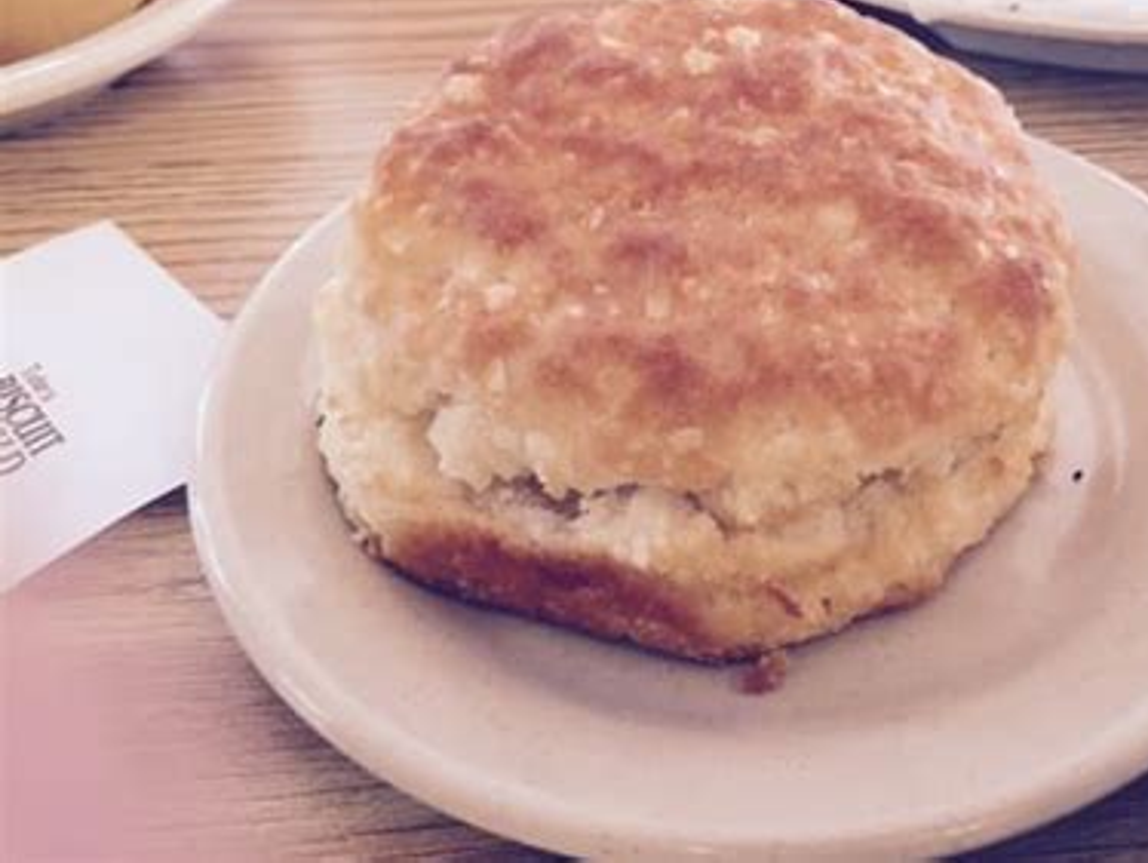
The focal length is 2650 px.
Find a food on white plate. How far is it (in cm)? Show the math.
Location: (692, 324)
Endpoints: (323, 397), (1066, 250)
Size in pixels = √((1066 − 323)² + (397 − 250)²) = 757 px
Real size ≈ 9.5 cm
Distance = focal length × real size / size in pixels = 2650 × 9.5 / 757 = 33.3 cm
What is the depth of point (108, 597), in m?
0.355
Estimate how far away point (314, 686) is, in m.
0.311
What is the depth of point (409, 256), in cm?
33.9
